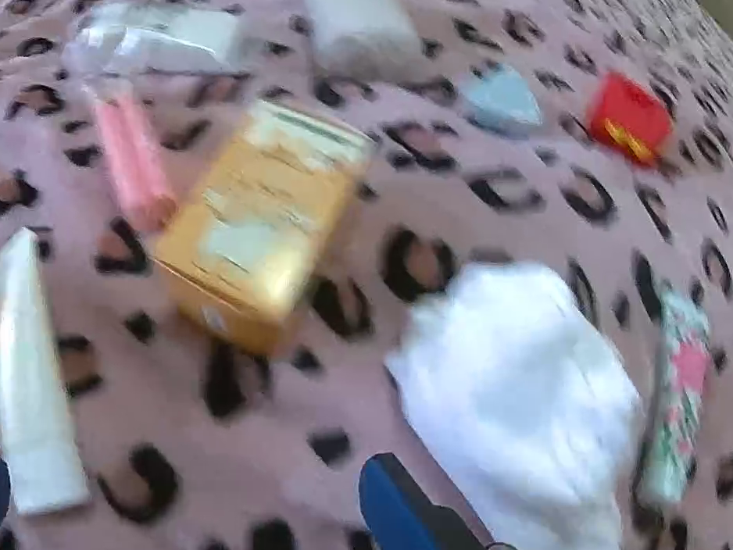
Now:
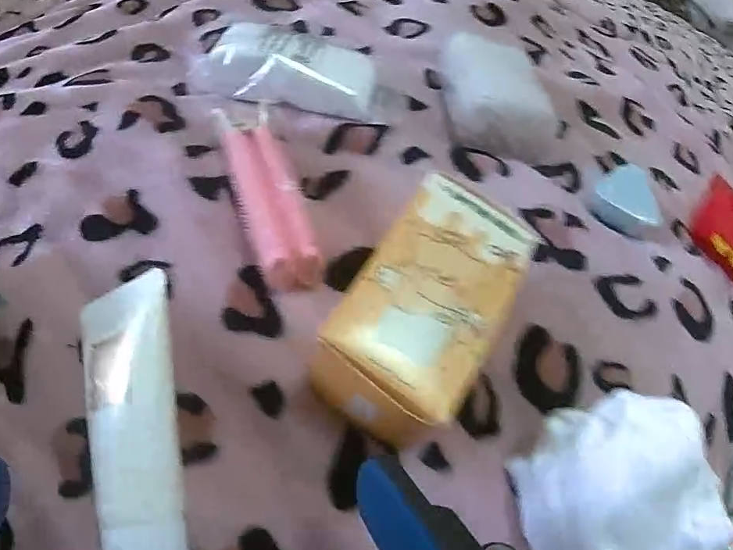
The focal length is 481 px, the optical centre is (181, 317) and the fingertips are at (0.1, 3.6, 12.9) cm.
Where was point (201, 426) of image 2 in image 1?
[87, 361]
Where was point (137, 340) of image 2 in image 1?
[15, 292]
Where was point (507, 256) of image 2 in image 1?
[334, 161]
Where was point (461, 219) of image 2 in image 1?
[285, 136]
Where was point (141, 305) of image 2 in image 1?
[15, 262]
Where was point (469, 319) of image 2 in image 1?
[297, 223]
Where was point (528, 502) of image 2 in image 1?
[408, 395]
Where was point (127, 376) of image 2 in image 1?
[11, 324]
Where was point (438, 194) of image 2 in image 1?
[263, 119]
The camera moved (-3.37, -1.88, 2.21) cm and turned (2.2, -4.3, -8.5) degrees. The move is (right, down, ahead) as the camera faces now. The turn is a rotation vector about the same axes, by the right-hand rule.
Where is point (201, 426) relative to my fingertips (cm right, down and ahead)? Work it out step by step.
Match in image 1: (87, 361)
Lens distortion: small
With the camera's turn undone = (87, 361) rotated by (-2.2, 4.3, 8.5) degrees = (117, 367)
Shift in x = 117 - 201 = -84 px
Pixels from centre = 117 - 181 = -64 px
Depth = (focal length × move right - pixels from centre × move ahead) / shift = (481 × (-3.37) - (-64) × 2.21) / (-84) = (-1620.97 - (-141.44)) / (-84) = -1479.53 / (-84) = 17.6 cm
Right of the camera = (x - centre x) × depth / focal length = (201 - 181) × 17.6 / 481 = 0.7 cm
Down from the camera = (y - centre y) × depth / focal length = (426 - 317) × 17.6 / 481 = 4.0 cm
From the fingertips = (right, down, depth) - fingertips = (0.7, 4.0, 17.6) - (0.1, 3.6, 12.9) = (0.6, 0.4, 4.7) cm
Would closing now pinch that exact spot? no
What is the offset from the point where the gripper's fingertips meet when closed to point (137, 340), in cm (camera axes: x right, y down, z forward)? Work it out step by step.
Match in image 1: (15, 292)
Lens distortion: too large to triangulate
Depth ≈ 15.8 cm
Right of the camera = (x - centre x) × depth / focal length = (137 - 181) × 15.8 / 481 = -1.4 cm
Down from the camera = (y - centre y) × depth / focal length = (340 - 317) × 15.8 / 481 = 0.8 cm
From the fingertips = (right, down, depth) - fingertips = (-1.4, 0.8, 15.8) - (0.1, 3.6, 12.9) = (-1.5, -2.8, 2.9) cm
Would closing now pinch that exact spot? no
